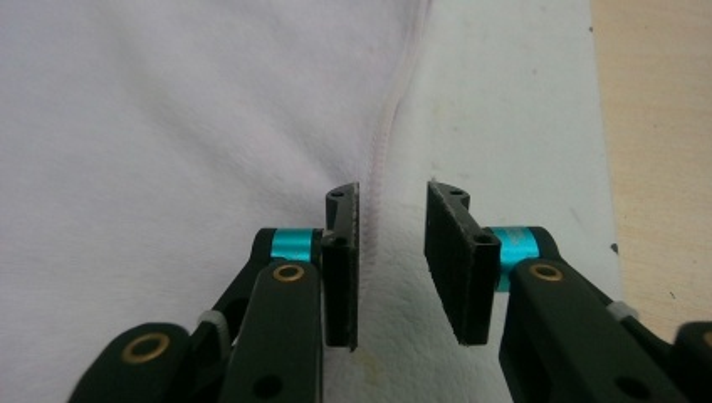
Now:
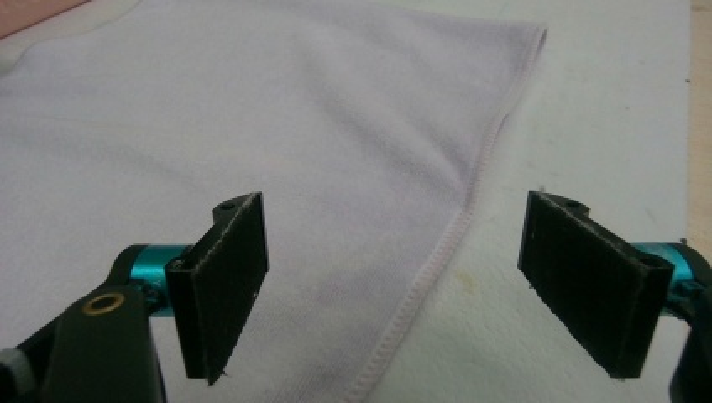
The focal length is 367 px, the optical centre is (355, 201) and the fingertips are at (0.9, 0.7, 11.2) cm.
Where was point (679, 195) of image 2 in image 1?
[602, 184]
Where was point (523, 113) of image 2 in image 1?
[419, 90]
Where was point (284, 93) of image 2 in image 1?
[90, 96]
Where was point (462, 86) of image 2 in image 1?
[340, 61]
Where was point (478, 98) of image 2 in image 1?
[362, 77]
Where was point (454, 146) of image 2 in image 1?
[337, 162]
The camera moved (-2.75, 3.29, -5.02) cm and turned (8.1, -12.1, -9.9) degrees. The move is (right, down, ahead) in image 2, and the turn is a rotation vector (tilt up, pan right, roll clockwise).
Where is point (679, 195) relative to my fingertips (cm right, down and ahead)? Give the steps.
In image 1: (602, 184)
Lens distortion: small
Without the rotation = (602, 184) rotated by (-8.1, 12.1, 9.9) degrees = (734, 297)
Disparity in y = 297 - 195 = 102 px
Pixels from centre = 297 - 201 = 96 px
Depth = (focal length * move down - pixels from centre * move ahead) / disparity = (367 * 3.29 - 96 * (-5.02)) / 102 = (1207.43 - (-481.92)) / 102 = 1689.35 / 102 = 16.6 cm
Right of the camera: about 14.8 cm
Down from the camera: about -0.2 cm
Offset = (right, down, depth) - fingertips = (14.8, -0.2, 16.6) - (0.9, 0.7, 11.2) = (13.9, -0.9, 5.4) cm
Between the fingers? no
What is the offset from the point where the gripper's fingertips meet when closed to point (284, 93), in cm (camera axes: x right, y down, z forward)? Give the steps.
In image 1: (90, 96)
Lens distortion: small
Without the rotation = (90, 96) rotated by (-8.1, 12.1, 9.9) degrees = (214, 127)
Disparity in x = 214 - 284 = -70 px
Pixels from centre = 214 - 355 = -141 px
Depth = (focal length * move right - pixels from centre * move ahead) / disparity = (367 * (-2.75) - (-141) * (-5.02)) / (-70) = (-1009.25 - 707.82) / (-70) = -1717.07 / (-70) = 24.5 cm
Right of the camera = (x - centre x) * depth / focal length = (284 - 355) * 24.5 / 367 = -4.7 cm
Down from the camera = (y - centre y) * depth / focal length = (93 - 201) * 24.5 / 367 = -7.2 cm
Offset = (right, down, depth) - fingertips = (-4.7, -7.2, 24.5) - (0.9, 0.7, 11.2) = (-5.6, -7.9, 13.3) cm
Between the fingers? no
